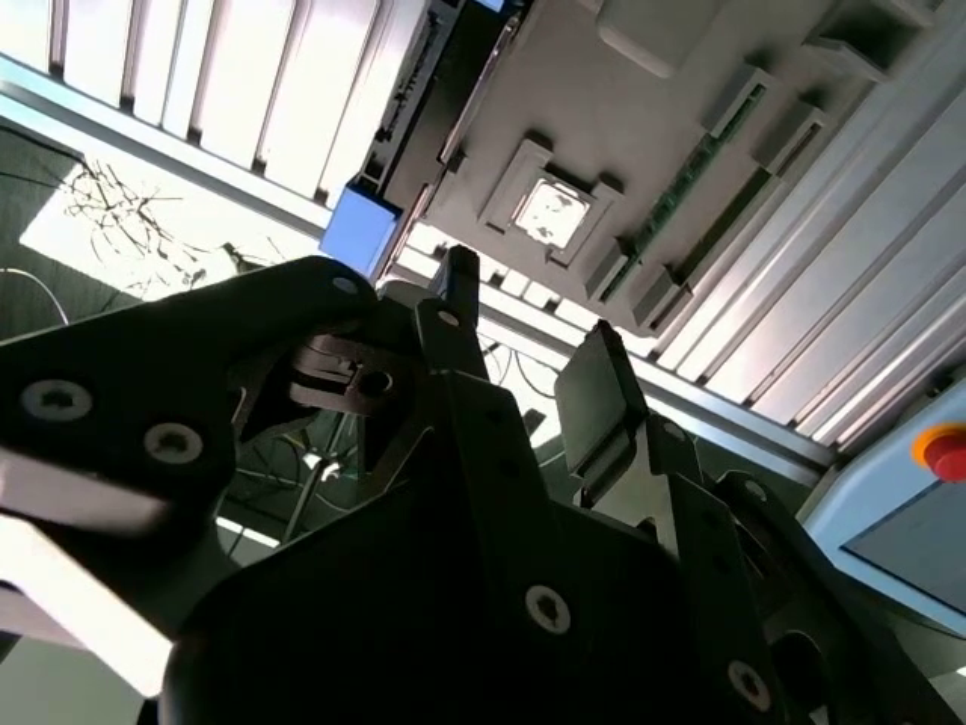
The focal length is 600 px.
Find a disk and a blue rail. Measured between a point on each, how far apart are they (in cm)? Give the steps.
Disk: pixel (429, 107), depth ≈ 18.3 cm
Blue rail: pixel (361, 231), depth ≈ 20.2 cm
Gap in the image plane ≈ 4.2 cm
Depth gap = 20.2 - 18.3 = 1.9 cm
Total distance = √(gap in the image plane² + depth gap²) = √(4.2² + 1.9²) = 4.6 cm
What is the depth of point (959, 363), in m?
0.390
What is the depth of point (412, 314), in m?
0.118
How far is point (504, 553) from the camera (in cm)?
7.0
